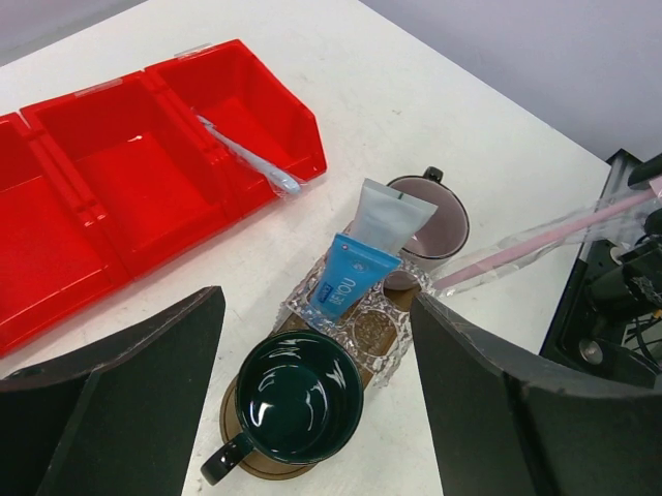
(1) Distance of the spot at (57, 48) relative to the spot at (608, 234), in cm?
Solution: 76.1cm.
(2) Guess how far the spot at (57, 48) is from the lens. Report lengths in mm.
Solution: 502mm.
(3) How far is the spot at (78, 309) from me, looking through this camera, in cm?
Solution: 34.3cm.
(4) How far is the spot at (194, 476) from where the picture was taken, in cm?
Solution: 33.3cm.
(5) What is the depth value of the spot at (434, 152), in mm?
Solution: 568mm.
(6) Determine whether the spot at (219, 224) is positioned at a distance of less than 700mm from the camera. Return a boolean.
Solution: True
